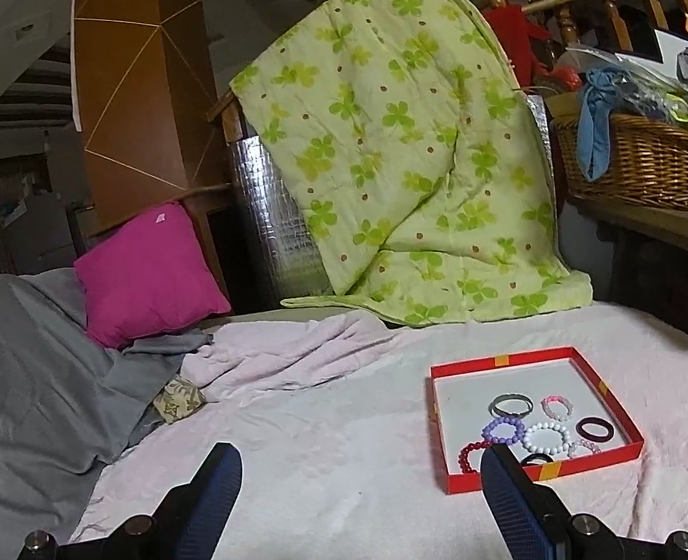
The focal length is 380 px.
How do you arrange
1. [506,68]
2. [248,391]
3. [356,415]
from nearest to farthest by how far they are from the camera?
[356,415], [248,391], [506,68]

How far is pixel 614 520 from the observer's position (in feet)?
0.868

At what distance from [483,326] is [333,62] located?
35.75 inches

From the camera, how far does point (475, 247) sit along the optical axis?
993 millimetres

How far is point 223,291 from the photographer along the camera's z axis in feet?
3.629

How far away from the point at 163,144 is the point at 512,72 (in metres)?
1.051

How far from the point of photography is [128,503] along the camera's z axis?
456 millimetres

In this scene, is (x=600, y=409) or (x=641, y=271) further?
(x=641, y=271)

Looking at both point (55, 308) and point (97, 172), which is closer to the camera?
point (55, 308)

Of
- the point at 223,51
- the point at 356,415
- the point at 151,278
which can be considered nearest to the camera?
the point at 356,415

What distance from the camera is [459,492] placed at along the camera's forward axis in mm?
375

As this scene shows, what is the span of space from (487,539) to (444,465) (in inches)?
5.17

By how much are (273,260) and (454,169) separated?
2.126 ft

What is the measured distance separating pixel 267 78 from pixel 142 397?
996mm

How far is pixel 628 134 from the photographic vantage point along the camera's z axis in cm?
63.4

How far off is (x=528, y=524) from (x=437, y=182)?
1.086 metres

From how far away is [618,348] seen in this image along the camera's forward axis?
58.8cm

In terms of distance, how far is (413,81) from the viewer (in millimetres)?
1022

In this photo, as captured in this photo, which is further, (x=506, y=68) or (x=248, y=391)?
(x=506, y=68)

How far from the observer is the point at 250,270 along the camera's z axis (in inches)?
50.32

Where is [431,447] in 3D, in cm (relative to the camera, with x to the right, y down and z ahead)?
(11.9, 22.4, 46.9)

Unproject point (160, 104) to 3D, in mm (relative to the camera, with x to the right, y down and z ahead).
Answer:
(-539, -544, 954)

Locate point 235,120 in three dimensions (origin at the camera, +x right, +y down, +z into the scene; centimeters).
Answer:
(-36.8, -55.8, 118.9)
